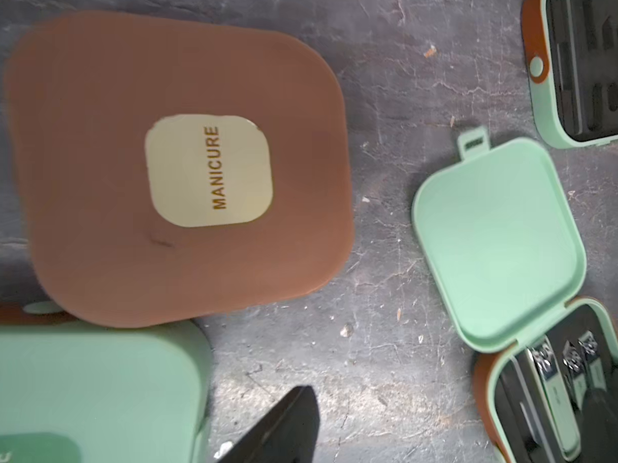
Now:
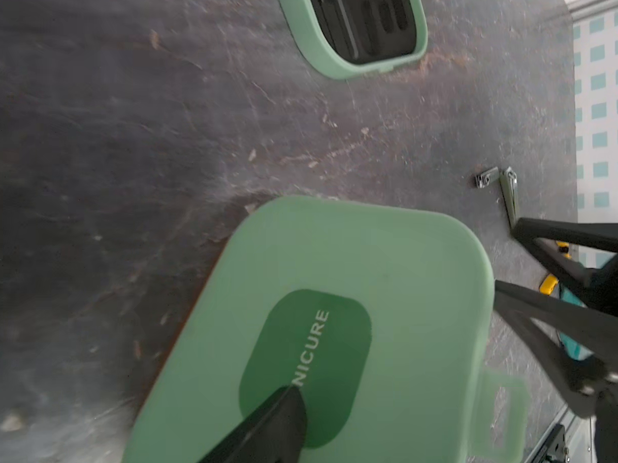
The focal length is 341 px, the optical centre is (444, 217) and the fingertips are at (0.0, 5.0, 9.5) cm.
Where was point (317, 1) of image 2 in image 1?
[559, 89]
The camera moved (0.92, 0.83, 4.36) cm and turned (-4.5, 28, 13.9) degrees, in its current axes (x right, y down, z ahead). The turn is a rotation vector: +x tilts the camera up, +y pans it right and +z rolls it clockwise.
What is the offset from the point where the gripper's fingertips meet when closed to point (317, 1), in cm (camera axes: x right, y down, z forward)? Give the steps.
Same point in image 1: (559, 89)
Lens distortion: small
Without the rotation = (559, 89) rotated by (4.5, -28, -13.9) degrees = (352, 56)
Disparity in y = 56 - 1 = 55 px
Pixels from centre = 56 - 217 = -161 px
Depth = (focal length × move down - pixels from centre × move ahead) / disparity = (341 × 0.83 - (-161) × 4.36) / 55 = (283.03 - (-701.96)) / 55 = 984.99 / 55 = 17.9 cm
Right of the camera ≈ -6.7 cm
Down from the camera ≈ -10.6 cm
Offset = (right, down, depth) - fingertips = (-6.7, -10.6, 17.9) - (0.0, 5.0, 9.5) = (-6.7, -15.6, 8.4) cm
Would the fingertips close on that exact spot? no
